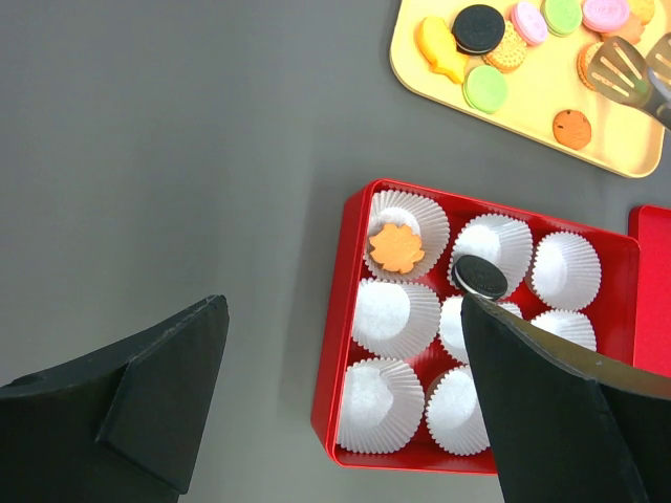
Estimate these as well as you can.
### The black cookie near (478, 28) remains still. In the picture, must the red lid travel down or up to get to it?
Up

### Toward the red lid: must the black cookie near (478, 28) shift left or right in the frame?
Right

### In the camera image, which side of the yellow tray near (546, 86) is the gripper on: left or right?
Left

